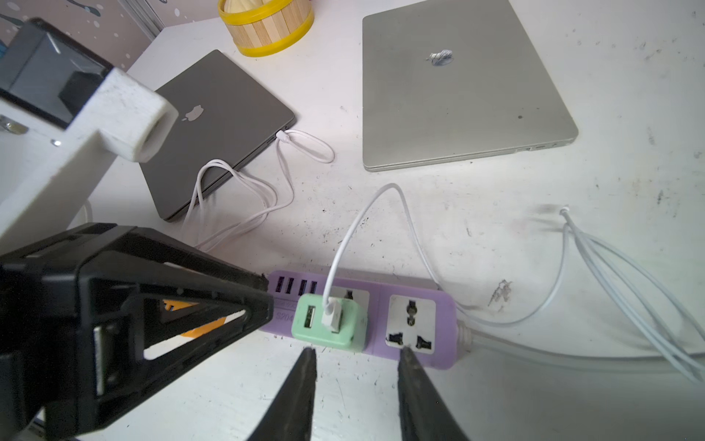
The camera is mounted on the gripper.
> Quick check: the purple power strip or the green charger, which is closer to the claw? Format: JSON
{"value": "green charger"}
